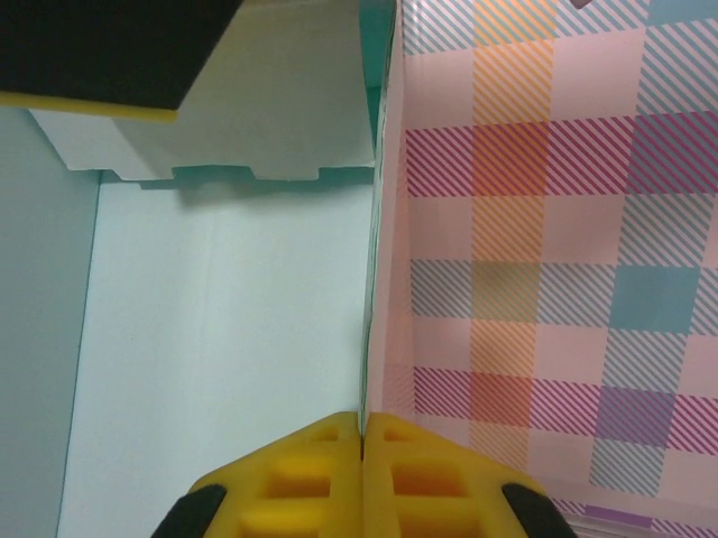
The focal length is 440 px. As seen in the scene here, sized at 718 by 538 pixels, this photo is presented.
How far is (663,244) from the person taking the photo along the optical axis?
52.5 centimetres

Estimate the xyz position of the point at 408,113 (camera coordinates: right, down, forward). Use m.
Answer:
(0.070, -0.200, 0.562)

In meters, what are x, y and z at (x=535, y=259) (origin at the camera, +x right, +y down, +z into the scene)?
(0.238, -0.015, 0.576)

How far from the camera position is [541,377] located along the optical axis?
629 millimetres

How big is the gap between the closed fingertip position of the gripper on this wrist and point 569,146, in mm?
531

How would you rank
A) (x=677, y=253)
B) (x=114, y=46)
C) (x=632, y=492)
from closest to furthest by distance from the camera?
(x=114, y=46) → (x=677, y=253) → (x=632, y=492)

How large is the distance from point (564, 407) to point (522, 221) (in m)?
0.28

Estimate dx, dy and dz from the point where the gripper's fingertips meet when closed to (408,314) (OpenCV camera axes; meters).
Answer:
(0.077, 0.027, 0.533)

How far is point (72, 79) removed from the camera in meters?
0.07

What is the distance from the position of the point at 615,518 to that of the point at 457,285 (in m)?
0.44

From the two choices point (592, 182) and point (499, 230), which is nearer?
point (592, 182)

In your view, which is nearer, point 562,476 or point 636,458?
point 636,458

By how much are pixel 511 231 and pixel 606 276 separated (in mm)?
131

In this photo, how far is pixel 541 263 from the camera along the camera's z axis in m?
0.58

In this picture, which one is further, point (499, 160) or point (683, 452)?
point (683, 452)

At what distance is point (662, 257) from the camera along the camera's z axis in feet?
1.74

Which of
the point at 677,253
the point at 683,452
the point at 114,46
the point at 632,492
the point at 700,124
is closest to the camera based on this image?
the point at 114,46

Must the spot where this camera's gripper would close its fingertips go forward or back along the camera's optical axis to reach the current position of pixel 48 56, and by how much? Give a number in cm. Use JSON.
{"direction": "back", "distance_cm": 2.5}

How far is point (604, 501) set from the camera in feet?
2.19

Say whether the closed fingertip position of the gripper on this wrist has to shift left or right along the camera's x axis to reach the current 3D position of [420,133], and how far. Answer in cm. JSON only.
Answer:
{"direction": "right", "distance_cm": 8.4}

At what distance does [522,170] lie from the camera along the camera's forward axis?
546 mm

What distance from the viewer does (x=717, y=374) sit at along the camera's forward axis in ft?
1.82

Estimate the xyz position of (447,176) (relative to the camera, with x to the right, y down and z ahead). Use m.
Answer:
(0.122, -0.123, 0.574)

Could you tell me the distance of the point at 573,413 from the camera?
63.3 centimetres

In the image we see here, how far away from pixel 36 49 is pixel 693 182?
61.4 centimetres

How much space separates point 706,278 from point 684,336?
80mm

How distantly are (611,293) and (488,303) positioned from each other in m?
0.15
